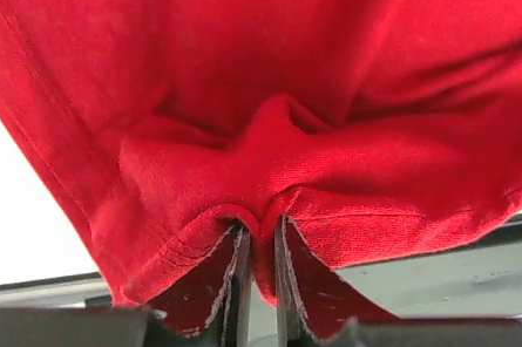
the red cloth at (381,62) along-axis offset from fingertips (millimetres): 98
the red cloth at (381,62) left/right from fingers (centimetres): right by 6
